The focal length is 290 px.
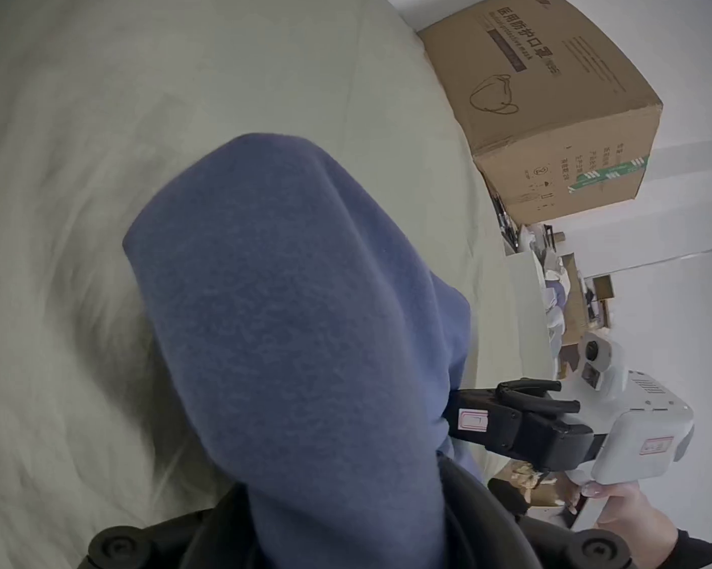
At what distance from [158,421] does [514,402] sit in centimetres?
20.0

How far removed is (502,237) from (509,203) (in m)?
0.274

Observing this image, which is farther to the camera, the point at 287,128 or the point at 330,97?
the point at 330,97

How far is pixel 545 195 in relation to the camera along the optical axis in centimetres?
71.3

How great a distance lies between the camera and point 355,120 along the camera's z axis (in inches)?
8.15

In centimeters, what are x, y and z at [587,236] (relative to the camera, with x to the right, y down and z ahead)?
(222.2, -53.6, 217.0)

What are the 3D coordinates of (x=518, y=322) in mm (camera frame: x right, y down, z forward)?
(327, 69, 513)

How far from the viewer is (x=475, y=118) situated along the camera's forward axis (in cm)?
57.5

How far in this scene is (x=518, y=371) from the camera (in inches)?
18.10

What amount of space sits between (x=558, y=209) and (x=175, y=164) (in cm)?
104.8

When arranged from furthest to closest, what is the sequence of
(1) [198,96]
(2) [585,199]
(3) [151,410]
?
(2) [585,199]
(1) [198,96]
(3) [151,410]

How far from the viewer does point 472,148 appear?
1.895 ft

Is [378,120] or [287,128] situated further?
[378,120]

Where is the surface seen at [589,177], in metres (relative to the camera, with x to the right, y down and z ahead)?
(0.635, -0.320, 0.587)

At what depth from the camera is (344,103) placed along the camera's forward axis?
203 mm

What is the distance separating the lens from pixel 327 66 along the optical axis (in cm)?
20.1

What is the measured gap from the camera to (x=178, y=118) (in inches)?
3.82

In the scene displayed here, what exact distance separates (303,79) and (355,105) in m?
0.059

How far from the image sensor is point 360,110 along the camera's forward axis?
8.68 inches

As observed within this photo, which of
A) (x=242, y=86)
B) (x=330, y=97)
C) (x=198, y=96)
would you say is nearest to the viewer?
(x=198, y=96)

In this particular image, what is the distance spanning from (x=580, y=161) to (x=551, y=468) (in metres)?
0.730

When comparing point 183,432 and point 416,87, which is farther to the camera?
point 416,87

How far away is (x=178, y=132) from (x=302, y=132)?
0.077 metres
